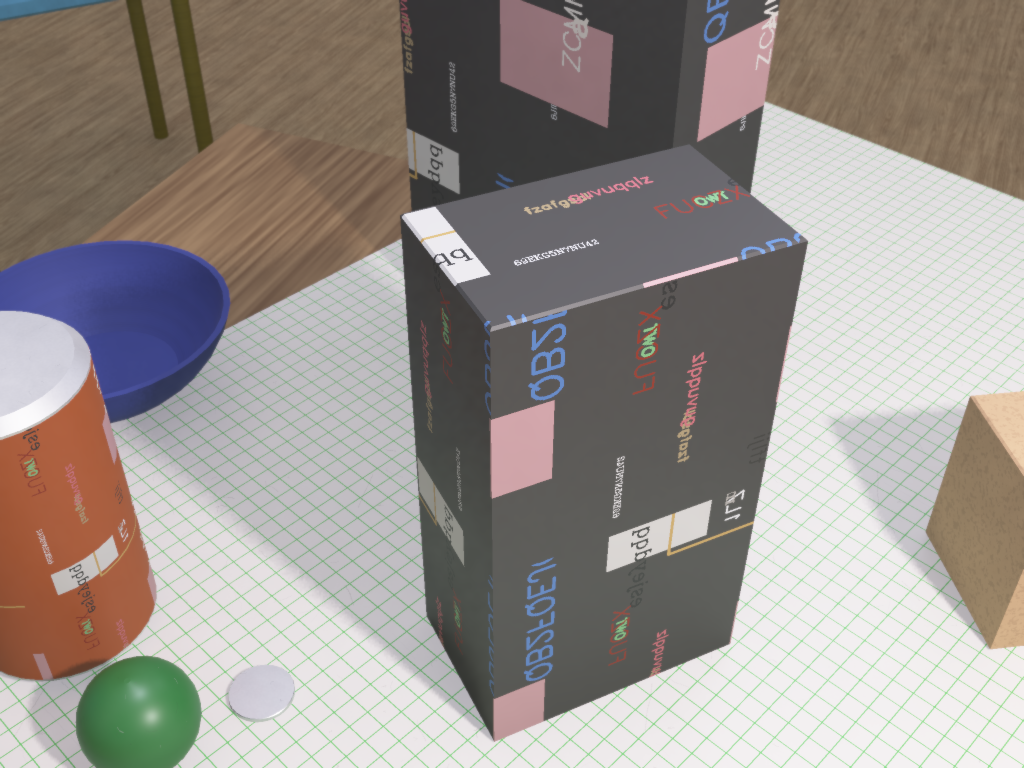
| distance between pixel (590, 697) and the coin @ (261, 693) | 0.117 m |
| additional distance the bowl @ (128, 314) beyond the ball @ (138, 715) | 0.209 m |
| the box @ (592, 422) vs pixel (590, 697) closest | the box @ (592, 422) |
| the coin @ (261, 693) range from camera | 0.420 m |
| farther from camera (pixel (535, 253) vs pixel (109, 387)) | pixel (109, 387) |
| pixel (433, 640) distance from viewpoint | 0.440 m |
